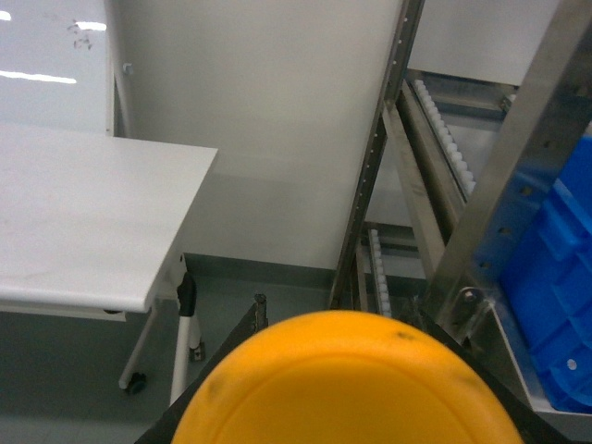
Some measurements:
Which is the more distant of the glossy round yellow button at (346, 379) and the hard-plastic blue box at (555, 286)? Looking at the glossy round yellow button at (346, 379) and the hard-plastic blue box at (555, 286), the one further back is the hard-plastic blue box.
Which is the more distant of point (192, 410) and the metal rack at (436, 157)? Looking at point (192, 410) and the metal rack at (436, 157), the one further back is the metal rack at (436, 157).
Which is the more distant of point (310, 422) and point (205, 353)? Looking at point (310, 422) and point (205, 353), the one further back is point (205, 353).
Which is the more distant of point (238, 329) and point (461, 309)? Looking at point (238, 329) and point (461, 309), the one further back is point (461, 309).
Which is the more distant of point (109, 258) and point (455, 425)? Looking at point (109, 258) and point (455, 425), the one further back is point (109, 258).
need distance the glossy round yellow button at (346, 379) to the hard-plastic blue box at (555, 286) The hard-plastic blue box at (555, 286) lies at a distance from the glossy round yellow button at (346, 379) of about 42.1 cm.
Checking: how far is the metal rack at (436, 157) from point (192, 410)? Point (192, 410) lies at a distance from the metal rack at (436, 157) of about 74.2 cm.
